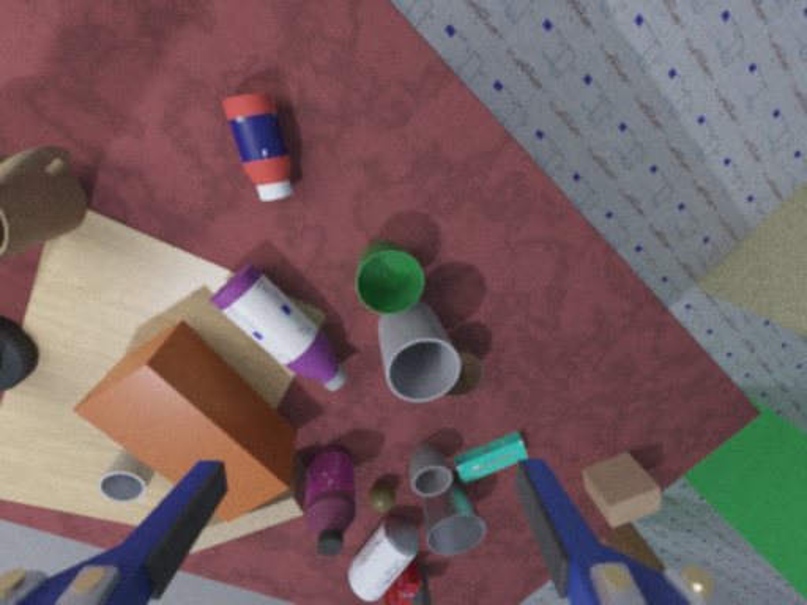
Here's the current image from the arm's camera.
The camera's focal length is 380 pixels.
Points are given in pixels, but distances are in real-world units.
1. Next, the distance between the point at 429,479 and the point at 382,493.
~7 centimeters.
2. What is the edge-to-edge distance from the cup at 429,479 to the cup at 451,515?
~3 centimeters.
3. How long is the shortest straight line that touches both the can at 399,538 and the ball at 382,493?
~3 centimeters.
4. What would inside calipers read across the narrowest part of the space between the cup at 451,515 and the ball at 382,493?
~5 centimeters.
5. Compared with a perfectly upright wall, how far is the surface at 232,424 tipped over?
~0 deg.
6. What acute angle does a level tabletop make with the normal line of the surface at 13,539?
~0 deg.
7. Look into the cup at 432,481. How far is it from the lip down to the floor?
~5 centimeters.
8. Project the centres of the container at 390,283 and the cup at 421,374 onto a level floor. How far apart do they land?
~9 centimeters.
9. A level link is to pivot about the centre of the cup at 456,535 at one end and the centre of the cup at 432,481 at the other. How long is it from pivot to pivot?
~10 centimeters.
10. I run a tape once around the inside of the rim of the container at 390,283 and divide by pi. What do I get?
~7 centimeters.
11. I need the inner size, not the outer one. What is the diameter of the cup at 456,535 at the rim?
~8 centimeters.
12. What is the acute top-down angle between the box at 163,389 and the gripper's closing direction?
~60 deg.
